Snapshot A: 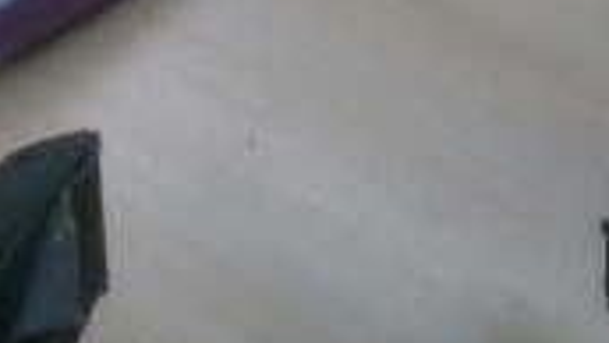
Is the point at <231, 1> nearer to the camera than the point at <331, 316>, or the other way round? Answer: The point at <331, 316>.
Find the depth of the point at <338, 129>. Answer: 5.8 inches.
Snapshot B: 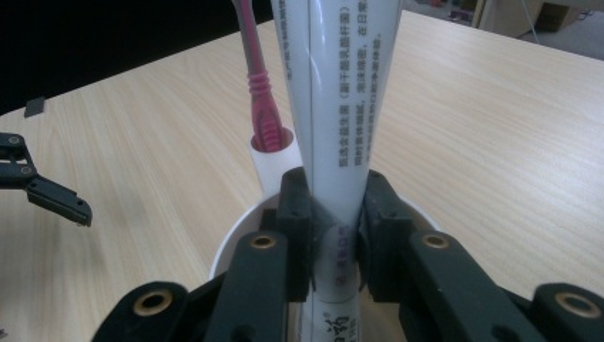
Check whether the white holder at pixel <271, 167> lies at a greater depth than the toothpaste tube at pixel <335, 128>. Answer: Yes.
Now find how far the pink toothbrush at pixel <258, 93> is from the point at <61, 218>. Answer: 9.2 inches.
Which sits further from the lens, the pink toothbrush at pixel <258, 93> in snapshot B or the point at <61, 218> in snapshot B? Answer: The point at <61, 218> in snapshot B.
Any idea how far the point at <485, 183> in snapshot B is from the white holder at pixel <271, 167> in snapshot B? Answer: 7.7 inches.
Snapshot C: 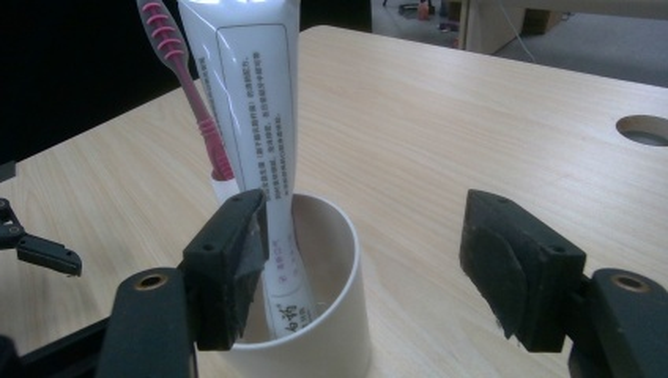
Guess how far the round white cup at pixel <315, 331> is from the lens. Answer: 4.6 inches.
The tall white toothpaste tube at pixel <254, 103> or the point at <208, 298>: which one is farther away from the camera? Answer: The tall white toothpaste tube at pixel <254, 103>.
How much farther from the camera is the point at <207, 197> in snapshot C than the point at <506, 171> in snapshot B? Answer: 3.4 inches.
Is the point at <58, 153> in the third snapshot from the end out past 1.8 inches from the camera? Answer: Yes.
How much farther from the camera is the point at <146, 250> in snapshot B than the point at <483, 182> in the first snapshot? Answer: 3.2 inches.
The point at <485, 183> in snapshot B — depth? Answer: 9.2 inches.
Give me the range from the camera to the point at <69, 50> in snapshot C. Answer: 19.6 inches.
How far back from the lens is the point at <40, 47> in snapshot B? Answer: 17.5 inches.
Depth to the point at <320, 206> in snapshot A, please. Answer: 5.5 inches.
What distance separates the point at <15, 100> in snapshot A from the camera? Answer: 6.0 inches.
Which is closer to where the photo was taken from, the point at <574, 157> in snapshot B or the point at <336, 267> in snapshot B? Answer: The point at <336, 267> in snapshot B.
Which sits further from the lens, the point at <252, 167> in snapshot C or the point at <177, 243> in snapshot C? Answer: The point at <177, 243> in snapshot C.
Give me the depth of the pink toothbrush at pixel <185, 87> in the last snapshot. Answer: 6.1 inches.
